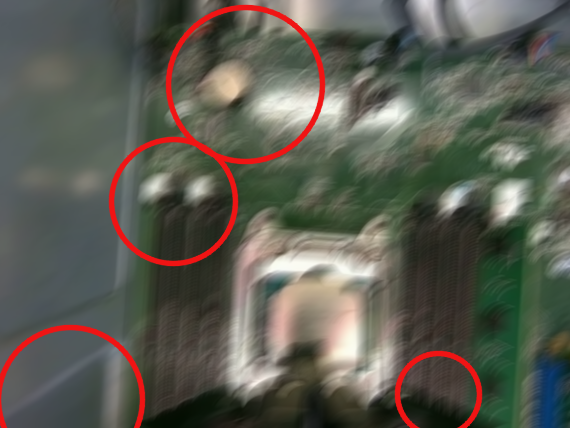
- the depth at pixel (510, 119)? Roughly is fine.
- Looks like 173 mm.
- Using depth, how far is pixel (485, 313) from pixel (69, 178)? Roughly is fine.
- I'd say 182 mm.
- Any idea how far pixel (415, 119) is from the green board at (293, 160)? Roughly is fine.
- 64 mm
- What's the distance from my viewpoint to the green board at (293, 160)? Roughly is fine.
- Close to 177 mm.
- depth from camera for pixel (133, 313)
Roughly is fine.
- That's 175 mm.
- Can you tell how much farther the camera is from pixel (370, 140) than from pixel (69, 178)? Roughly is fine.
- Close to 52 mm.
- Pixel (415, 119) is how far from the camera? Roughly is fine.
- 176 mm from the camera.
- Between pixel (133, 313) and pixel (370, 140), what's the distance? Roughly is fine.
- Just about 146 mm.
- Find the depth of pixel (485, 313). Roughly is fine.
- Close to 160 mm.
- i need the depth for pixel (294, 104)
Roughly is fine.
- It's about 177 mm away.
